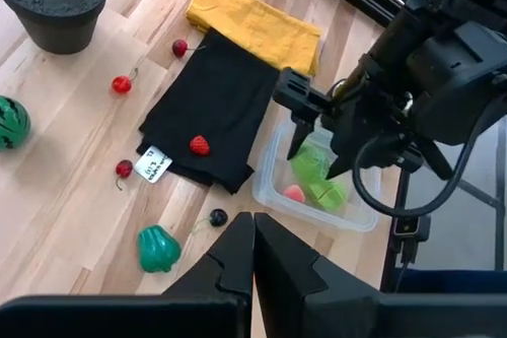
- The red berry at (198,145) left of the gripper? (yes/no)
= Yes.
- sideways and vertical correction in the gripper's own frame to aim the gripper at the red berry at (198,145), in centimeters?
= 5.3 to the left, 6.6 down
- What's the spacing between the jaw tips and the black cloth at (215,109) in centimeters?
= 40.6
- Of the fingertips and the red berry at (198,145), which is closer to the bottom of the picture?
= The fingertips.
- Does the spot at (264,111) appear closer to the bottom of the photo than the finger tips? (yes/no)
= No.
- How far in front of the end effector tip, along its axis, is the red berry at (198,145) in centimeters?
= 34.6
